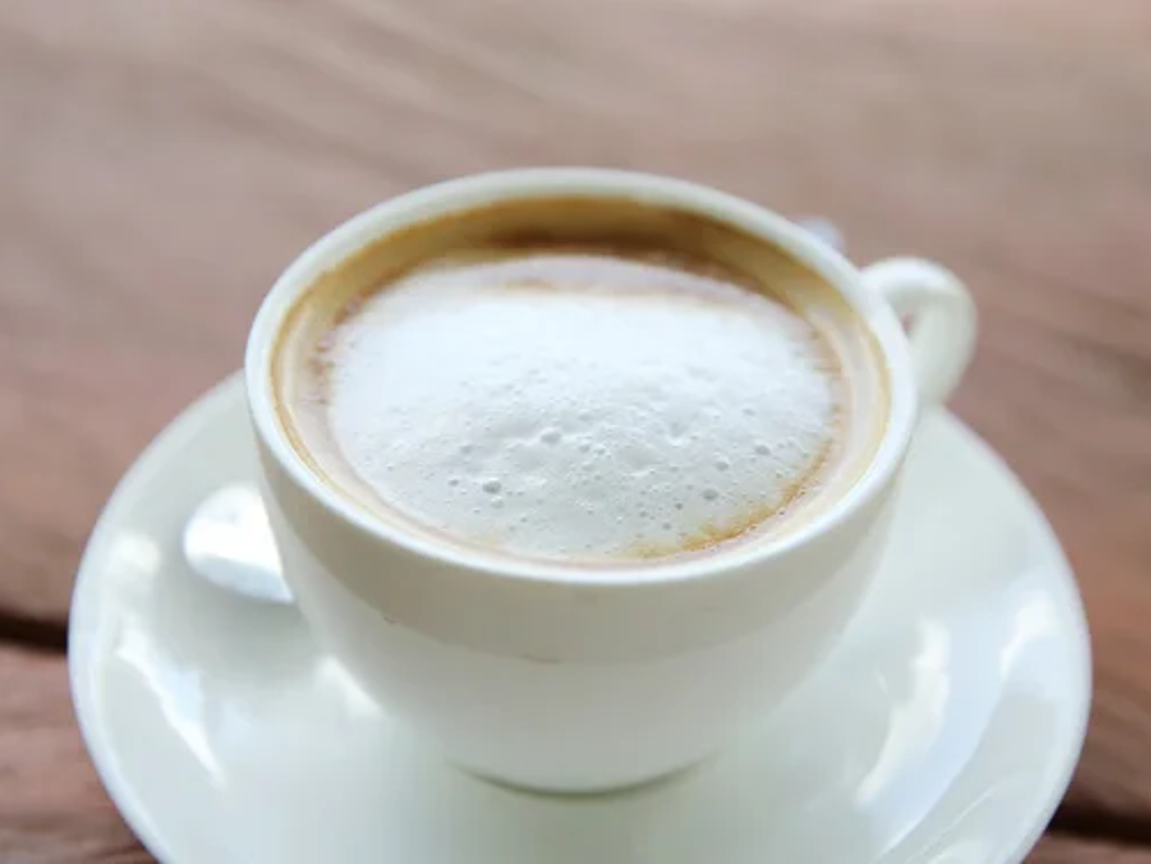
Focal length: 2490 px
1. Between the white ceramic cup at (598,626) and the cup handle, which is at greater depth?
The cup handle.
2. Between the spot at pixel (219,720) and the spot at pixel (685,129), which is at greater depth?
The spot at pixel (685,129).
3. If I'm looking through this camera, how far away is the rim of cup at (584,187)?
37.0cm.
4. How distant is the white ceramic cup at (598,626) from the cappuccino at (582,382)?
4.0cm.
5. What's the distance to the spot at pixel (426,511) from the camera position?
31.5cm.
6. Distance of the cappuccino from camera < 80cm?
Yep.
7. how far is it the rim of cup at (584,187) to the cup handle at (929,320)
5.5cm.
